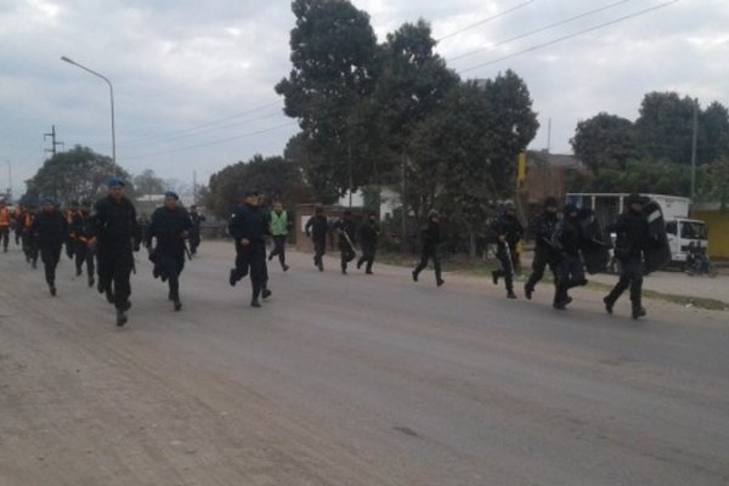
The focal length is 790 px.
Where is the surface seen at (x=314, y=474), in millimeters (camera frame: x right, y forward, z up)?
(-302, 4703, -1385)

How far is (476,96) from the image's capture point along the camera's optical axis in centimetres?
2656

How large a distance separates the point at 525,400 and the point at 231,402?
2.39m

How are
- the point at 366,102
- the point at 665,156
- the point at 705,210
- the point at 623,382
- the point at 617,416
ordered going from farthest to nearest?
the point at 665,156, the point at 705,210, the point at 366,102, the point at 623,382, the point at 617,416

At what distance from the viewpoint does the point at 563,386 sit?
6887 millimetres

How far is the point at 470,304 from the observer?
42.1ft

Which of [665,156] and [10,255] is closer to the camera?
[10,255]

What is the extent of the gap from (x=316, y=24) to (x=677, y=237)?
18399mm

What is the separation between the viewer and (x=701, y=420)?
5.93 metres

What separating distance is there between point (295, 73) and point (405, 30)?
7.31 meters

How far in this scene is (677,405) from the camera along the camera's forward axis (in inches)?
251

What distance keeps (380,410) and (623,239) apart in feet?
21.2

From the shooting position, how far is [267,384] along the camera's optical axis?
22.7ft

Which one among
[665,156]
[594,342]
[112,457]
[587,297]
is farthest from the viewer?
[665,156]

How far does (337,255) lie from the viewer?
29.0 meters

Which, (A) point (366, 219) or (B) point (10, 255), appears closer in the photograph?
(A) point (366, 219)

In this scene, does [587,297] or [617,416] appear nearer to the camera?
[617,416]

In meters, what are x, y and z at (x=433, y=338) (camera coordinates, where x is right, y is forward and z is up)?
(0.82, 9.38, -1.14)

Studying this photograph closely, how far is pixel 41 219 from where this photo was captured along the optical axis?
13938 millimetres

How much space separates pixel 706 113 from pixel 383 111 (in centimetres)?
3314

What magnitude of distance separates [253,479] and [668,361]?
205 inches

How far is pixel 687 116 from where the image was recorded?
174 feet

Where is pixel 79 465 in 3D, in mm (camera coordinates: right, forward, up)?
(-1768, 4875, -1383)
